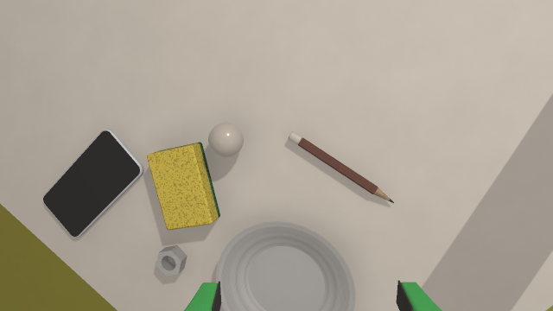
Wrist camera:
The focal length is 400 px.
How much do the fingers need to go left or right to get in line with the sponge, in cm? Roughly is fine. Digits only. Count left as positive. 12
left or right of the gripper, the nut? left
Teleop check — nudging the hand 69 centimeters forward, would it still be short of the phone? Nope.
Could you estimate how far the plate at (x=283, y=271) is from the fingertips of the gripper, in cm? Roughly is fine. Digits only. 34
